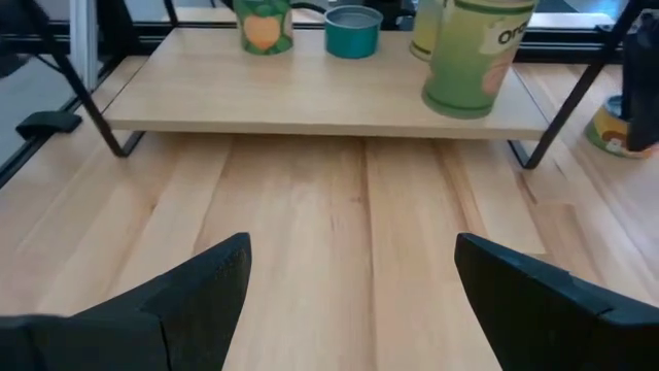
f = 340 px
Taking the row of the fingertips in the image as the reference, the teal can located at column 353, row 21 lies above it.
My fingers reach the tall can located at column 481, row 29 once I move 10 centimetres to the right, 8 centimetres up and 17 centimetres forward.
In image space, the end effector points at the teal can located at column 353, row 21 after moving up.
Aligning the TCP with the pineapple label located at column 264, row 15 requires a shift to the left.
